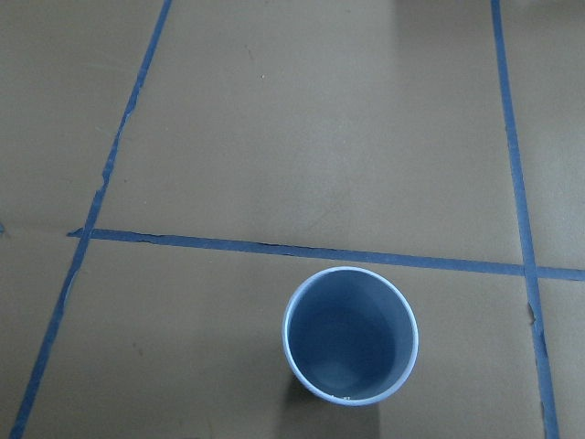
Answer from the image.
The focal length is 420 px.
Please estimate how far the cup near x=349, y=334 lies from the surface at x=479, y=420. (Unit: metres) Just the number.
0.113
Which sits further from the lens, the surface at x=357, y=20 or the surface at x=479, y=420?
surface at x=357, y=20
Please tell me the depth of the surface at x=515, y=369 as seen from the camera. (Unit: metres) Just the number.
0.331
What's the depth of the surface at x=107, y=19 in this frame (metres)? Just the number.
0.515
